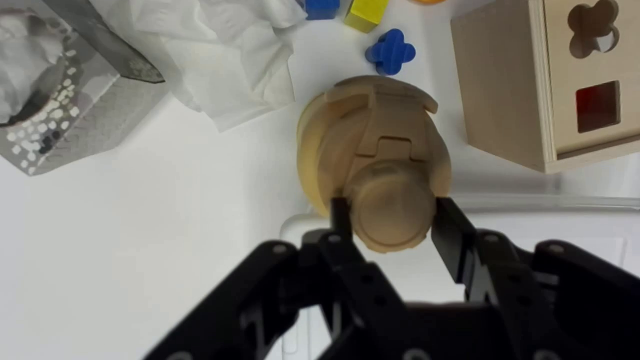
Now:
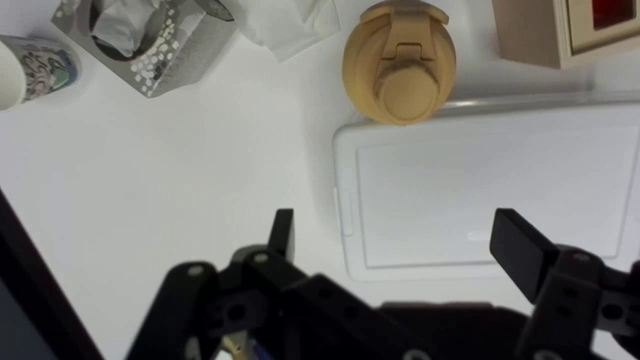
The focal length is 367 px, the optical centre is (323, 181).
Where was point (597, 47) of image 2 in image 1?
[583, 152]
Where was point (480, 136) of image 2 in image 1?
hidden
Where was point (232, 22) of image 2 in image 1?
[162, 84]
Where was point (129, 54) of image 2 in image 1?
[4, 119]
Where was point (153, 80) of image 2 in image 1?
[38, 153]
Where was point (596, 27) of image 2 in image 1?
[580, 130]
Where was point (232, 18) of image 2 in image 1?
[162, 79]
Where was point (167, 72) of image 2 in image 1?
[61, 145]
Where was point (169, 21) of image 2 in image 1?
[67, 81]
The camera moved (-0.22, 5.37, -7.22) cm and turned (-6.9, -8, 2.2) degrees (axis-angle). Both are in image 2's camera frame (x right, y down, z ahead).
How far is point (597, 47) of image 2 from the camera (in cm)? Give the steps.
In image 1: (583, 152)
Lens distortion: small
Without the rotation = (583, 152) rotated by (6.9, 8, -2.2) degrees = (673, 88)
Parallax in x = 673 - 597 = 76 px
Pixels from centre = 673 - 323 = 350 px
Depth = (focal length × move right - pixels from centre × move ahead) / parallax = (367 × (-0.22) - 350 × (-7.22)) / 76 = (-80.74 - (-2527)) / 76 = 2446.26 / 76 = 32.2 cm
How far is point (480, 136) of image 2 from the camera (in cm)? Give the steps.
In image 1: hidden, so can't triangulate
Estimated depth ≈ 39.0 cm
